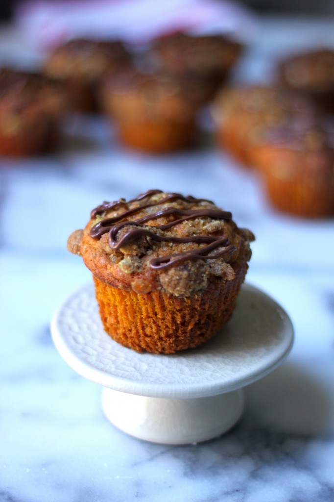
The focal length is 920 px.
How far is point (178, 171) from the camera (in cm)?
70.0
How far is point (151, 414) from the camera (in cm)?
37.4
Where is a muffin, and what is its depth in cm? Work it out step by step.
Location: (164, 268)
Endpoints: (70, 235), (236, 296)
Apparent span = √((236 − 70)² + (296 − 235)²) = 177 px
Physical span ≈ 7.0 cm
Distance = focal length × physical span ÷ apparent span = 920 × 7.0 ÷ 177 = 36.4 cm
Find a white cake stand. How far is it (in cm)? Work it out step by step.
Location: (178, 376)
Endpoints: (73, 368), (286, 356)
Apparent span = √((286 − 73)² + (368 − 356)²) = 213 px
Physical span ≈ 8.6 cm
Distance = focal length × physical span ÷ apparent span = 920 × 8.6 ÷ 213 = 37.1 cm
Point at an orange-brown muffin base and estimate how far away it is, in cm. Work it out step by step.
Location: (166, 315)
Endpoints: (103, 321), (233, 308)
Apparent span = √((233 − 103)² + (321 − 308)²) = 131 px
Physical span ≈ 5.3 cm
Distance = focal length × physical span ÷ apparent span = 920 × 5.3 ÷ 131 = 37.2 cm
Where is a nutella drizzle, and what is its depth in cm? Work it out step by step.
Location: (165, 212)
Endpoints: (91, 216), (233, 246)
Apparent span = √((233 − 91)² + (246 − 216)²) = 145 px
Physical span ≈ 5.8 cm
Distance = focal length × physical span ÷ apparent span = 920 × 5.8 ÷ 145 = 36.8 cm
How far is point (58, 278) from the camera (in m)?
0.509
